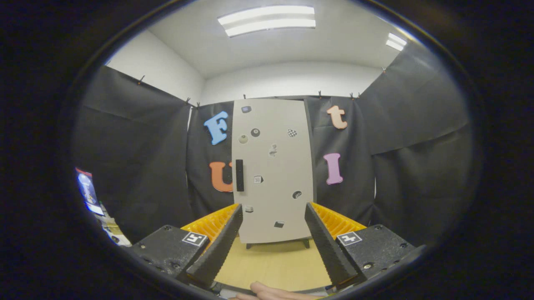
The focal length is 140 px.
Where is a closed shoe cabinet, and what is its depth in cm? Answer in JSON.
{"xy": [273, 166], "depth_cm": 63.0}
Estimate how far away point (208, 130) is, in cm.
137.2
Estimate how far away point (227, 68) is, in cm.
220.8
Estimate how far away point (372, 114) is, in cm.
100.2
